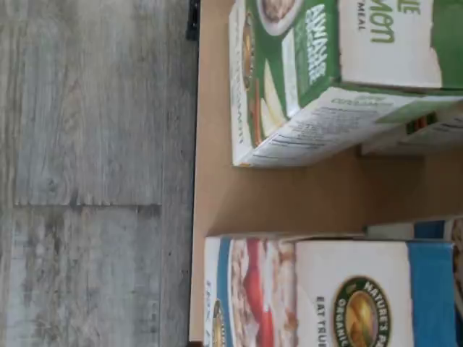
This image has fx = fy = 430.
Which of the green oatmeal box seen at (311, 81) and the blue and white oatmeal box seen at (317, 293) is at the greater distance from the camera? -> the green oatmeal box
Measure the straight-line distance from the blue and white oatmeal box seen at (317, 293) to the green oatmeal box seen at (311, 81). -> approximately 8.3 cm
